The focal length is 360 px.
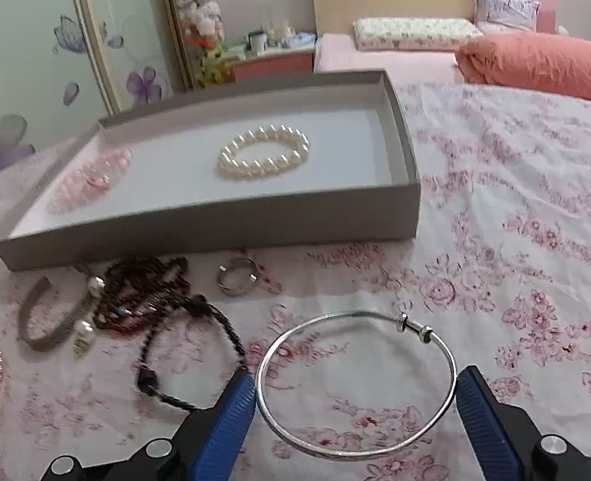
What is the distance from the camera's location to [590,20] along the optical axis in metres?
1.474

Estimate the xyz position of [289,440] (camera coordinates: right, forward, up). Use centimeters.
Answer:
(-0.4, 11.6, -7.1)

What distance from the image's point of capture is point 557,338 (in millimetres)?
123

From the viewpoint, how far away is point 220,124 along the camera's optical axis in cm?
33.7

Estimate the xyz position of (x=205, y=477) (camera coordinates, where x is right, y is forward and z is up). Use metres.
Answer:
(-0.024, 0.069, -0.053)

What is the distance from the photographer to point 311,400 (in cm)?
12.9

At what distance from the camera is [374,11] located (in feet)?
5.785

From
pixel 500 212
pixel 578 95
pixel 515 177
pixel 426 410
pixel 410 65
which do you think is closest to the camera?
pixel 426 410

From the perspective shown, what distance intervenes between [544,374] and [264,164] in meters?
0.210

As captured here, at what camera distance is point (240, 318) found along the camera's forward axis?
0.165m

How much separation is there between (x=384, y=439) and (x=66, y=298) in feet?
0.677

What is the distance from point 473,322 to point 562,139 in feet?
0.755

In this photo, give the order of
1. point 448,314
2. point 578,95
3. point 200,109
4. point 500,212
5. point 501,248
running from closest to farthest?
point 448,314 < point 501,248 < point 500,212 < point 200,109 < point 578,95

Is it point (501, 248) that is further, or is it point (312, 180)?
point (312, 180)

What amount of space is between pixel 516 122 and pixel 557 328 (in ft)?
0.747

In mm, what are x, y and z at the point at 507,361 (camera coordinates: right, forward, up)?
(85, 122, -48)

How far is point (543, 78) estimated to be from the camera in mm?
830

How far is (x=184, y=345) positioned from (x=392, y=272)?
105 mm

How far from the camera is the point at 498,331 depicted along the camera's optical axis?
13.3 cm

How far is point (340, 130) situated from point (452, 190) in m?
0.113

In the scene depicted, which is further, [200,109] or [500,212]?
[200,109]

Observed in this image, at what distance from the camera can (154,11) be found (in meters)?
1.681

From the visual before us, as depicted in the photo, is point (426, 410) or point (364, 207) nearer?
point (426, 410)
